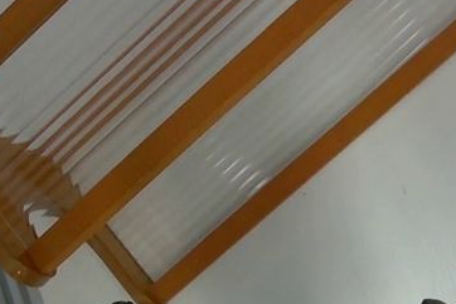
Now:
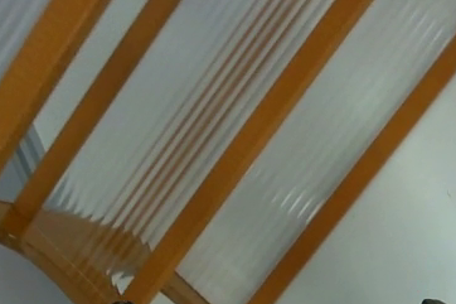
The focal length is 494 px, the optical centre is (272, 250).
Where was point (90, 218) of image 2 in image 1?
[11, 140]
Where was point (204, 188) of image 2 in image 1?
[157, 136]
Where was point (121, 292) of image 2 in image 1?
[39, 233]
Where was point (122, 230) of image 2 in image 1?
[49, 162]
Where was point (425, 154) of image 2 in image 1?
[385, 147]
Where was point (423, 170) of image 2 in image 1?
[381, 163]
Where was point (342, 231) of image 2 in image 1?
[287, 208]
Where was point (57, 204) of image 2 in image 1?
out of view
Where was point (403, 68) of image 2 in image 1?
[382, 53]
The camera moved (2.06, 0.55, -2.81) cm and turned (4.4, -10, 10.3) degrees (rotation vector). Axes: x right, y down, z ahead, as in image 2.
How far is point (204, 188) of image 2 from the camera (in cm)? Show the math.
Match in image 1: (157, 136)
Lens distortion: small
Corrected for the turn = (157, 136) rotated by (-4.4, 10, -10.3) degrees = (231, 192)
Disparity in x = 231 - 204 = 27 px
Pixels from centre = 231 - 272 = -41 px
Depth = (focal length × move right - pixels from centre × move ahead) / disparity = (494 × 2.06 - (-41) × (-2.81)) / 27 = (1017.64 - 115.21) / 27 = 902.43 / 27 = 33.4 cm
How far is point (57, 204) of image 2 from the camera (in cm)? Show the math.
Match in image 1: out of view, so can't triangulate
Depth ≈ 44.1 cm
